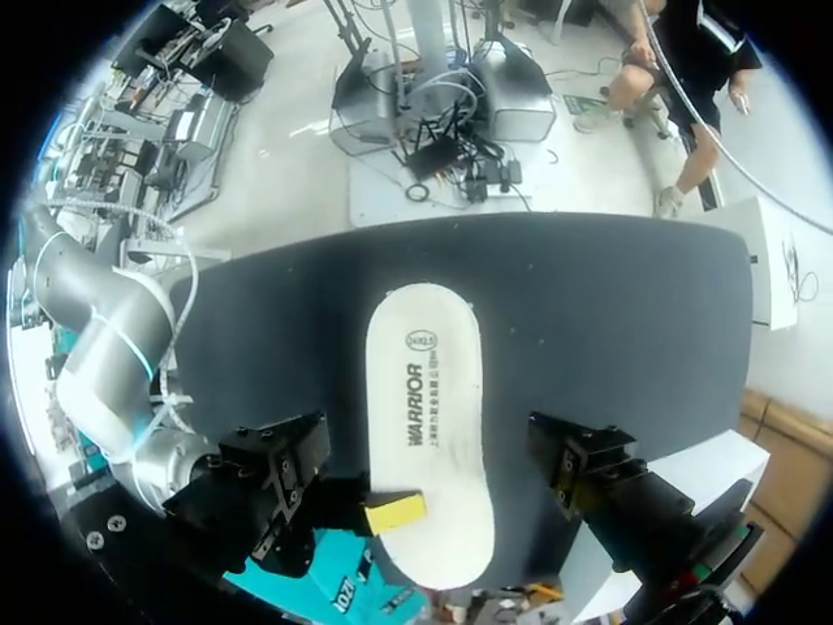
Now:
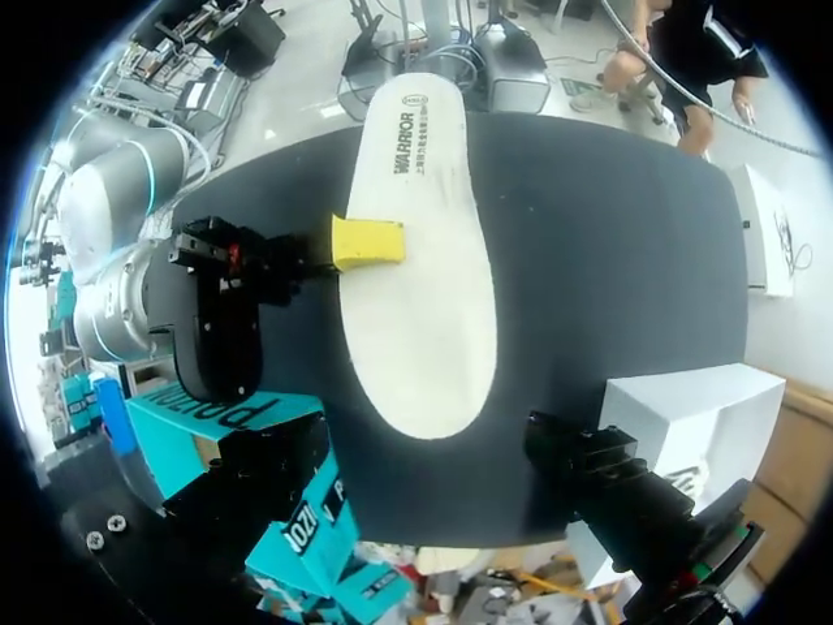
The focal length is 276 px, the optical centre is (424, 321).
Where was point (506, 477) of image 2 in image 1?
[508, 545]
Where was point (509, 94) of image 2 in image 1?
[512, 124]
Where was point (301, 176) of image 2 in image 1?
[299, 292]
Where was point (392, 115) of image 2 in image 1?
[403, 369]
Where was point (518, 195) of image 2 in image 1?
[532, 327]
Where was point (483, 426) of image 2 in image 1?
hidden
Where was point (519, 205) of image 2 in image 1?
[532, 337]
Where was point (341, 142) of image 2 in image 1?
[338, 254]
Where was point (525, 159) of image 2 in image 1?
[542, 281]
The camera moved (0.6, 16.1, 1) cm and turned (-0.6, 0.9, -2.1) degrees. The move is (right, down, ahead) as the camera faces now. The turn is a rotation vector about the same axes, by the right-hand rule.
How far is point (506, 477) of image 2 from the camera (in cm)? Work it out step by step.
In image 1: (508, 545)
Lens distortion: too large to triangulate
Depth ~ 33.1 cm
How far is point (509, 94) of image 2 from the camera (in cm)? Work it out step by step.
In image 1: (512, 124)
Lens distortion: too large to triangulate
Depth ~ 72.9 cm
